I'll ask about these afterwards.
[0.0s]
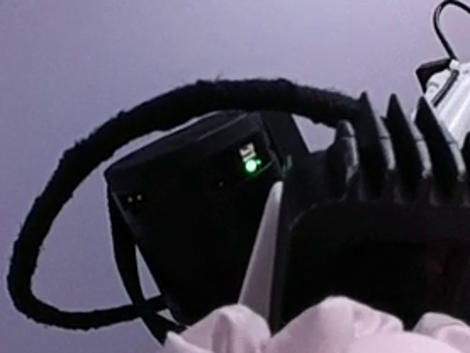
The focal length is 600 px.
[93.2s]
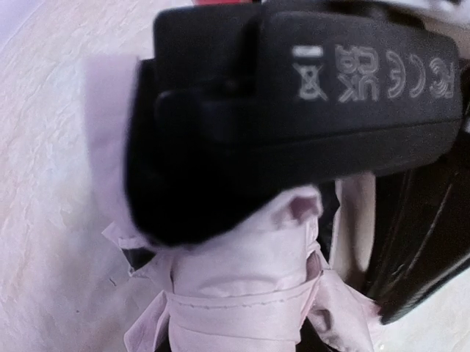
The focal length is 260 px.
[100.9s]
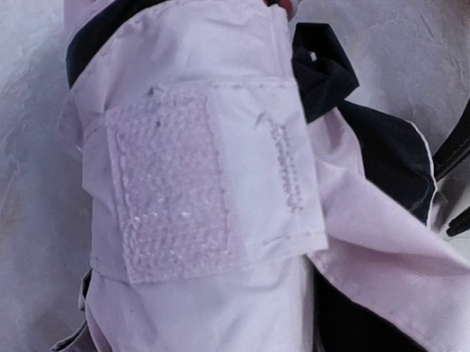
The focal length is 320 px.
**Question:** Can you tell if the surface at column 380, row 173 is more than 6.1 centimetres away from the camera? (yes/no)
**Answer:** Yes.

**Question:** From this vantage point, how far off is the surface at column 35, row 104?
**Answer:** Approximately 12.2 centimetres.

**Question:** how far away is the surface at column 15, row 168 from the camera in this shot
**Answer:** Estimated at 11.2 centimetres.

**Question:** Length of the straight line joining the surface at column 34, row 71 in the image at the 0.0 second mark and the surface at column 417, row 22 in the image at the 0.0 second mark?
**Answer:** About 46.5 centimetres apart.

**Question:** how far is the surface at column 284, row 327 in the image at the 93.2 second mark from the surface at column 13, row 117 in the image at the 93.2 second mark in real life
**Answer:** About 28.8 centimetres.

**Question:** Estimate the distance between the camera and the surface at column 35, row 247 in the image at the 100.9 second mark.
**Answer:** About 10.5 centimetres.

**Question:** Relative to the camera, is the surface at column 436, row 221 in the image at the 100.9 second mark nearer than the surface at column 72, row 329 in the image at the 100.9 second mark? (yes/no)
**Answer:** No.

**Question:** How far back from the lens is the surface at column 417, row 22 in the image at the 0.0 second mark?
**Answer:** The camera is 65.4 centimetres from the surface at column 417, row 22 in the image at the 0.0 second mark.

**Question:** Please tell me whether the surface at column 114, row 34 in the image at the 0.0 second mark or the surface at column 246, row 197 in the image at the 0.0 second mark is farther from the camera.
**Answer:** The surface at column 114, row 34 in the image at the 0.0 second mark is the farther one.

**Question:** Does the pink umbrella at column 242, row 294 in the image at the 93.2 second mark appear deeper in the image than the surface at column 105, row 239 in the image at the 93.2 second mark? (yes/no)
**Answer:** No.

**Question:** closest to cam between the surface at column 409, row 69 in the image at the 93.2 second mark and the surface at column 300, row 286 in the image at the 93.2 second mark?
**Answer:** Looks like the surface at column 409, row 69 in the image at the 93.2 second mark.

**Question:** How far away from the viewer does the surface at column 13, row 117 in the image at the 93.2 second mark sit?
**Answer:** The surface at column 13, row 117 in the image at the 93.2 second mark sits about 19.0 centimetres away.

